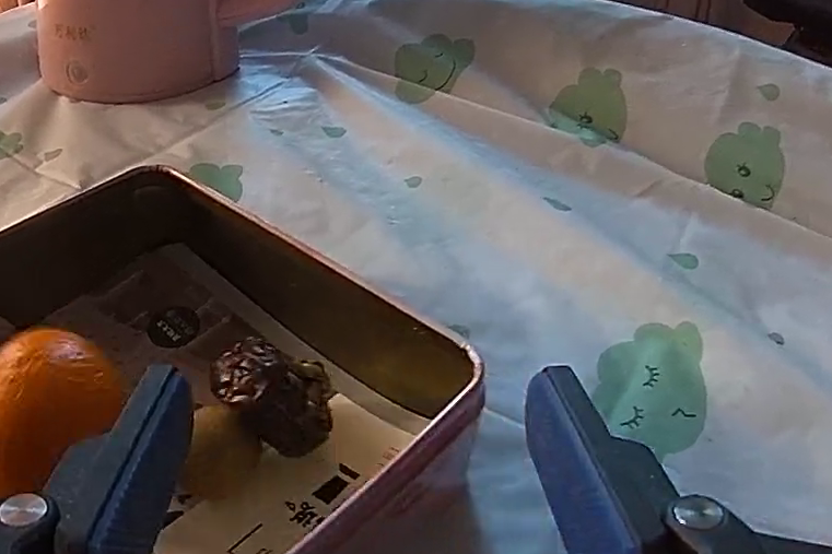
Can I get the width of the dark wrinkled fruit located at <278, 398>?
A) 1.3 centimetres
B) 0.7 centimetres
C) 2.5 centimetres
C
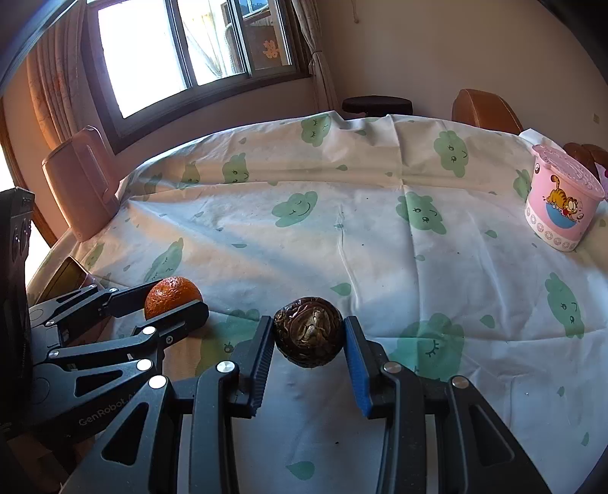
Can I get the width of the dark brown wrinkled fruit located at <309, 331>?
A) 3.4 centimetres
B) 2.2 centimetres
A
